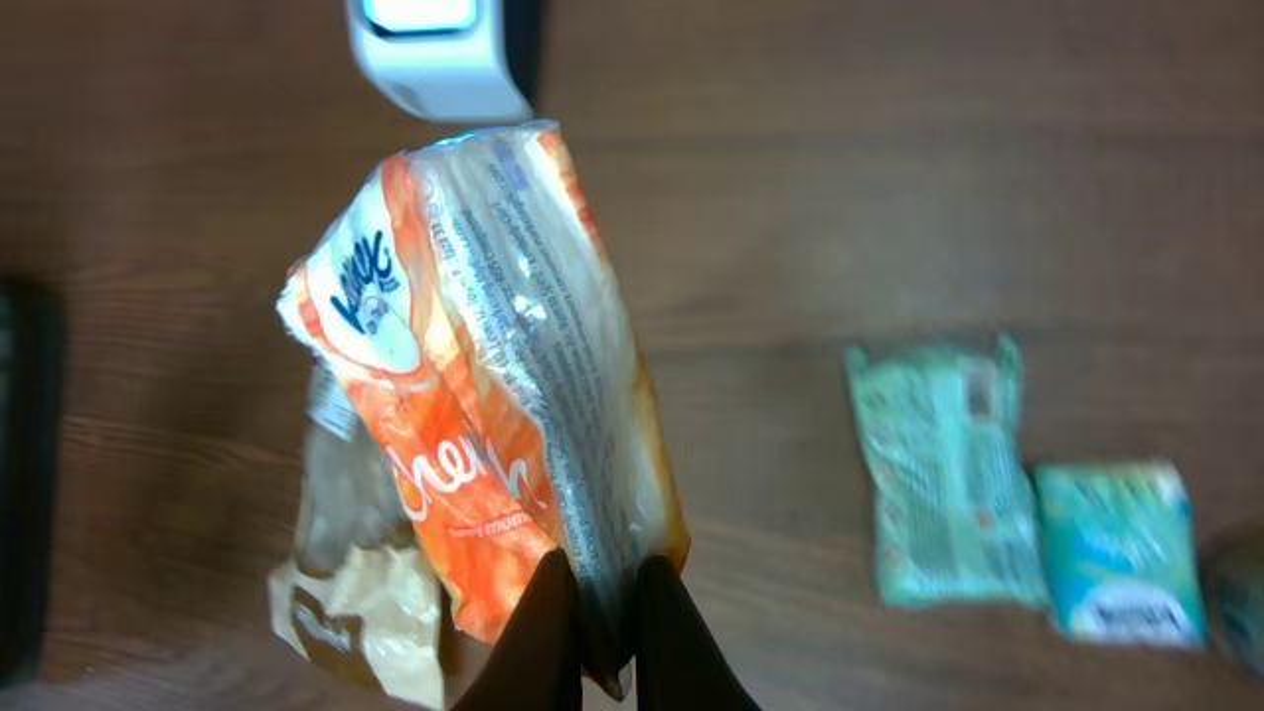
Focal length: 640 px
Q1. Judging by the image, how wide do you think the pale green packet near column 937, row 395 is?
A. 6.3cm
B. 15.5cm
C. 9.9cm
A1. A.

Q2. depth from camera for the pale green packet near column 937, row 395
A. 13.9cm
B. 30.1cm
A2. B.

